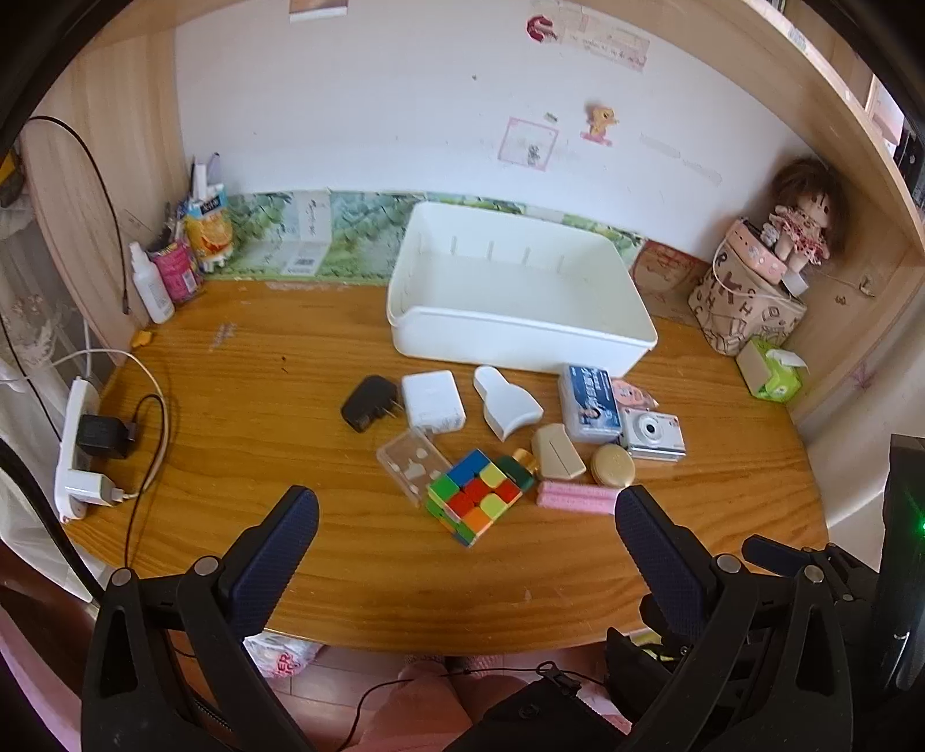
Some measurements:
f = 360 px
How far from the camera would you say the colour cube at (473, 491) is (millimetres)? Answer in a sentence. In this image, the depth of the colour cube at (473, 491) is roughly 273 millimetres.
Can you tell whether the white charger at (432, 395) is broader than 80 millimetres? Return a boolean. false
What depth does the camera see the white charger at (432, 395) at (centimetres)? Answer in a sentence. The z-distance from the camera to the white charger at (432, 395) is 35.0 centimetres.
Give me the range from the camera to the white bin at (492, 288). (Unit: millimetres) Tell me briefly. The depth of the white bin at (492, 288) is 512 millimetres.
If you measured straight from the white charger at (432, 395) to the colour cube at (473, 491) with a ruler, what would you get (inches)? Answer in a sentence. Taking depth into account, the white charger at (432, 395) and the colour cube at (473, 491) are 4.5 inches apart.
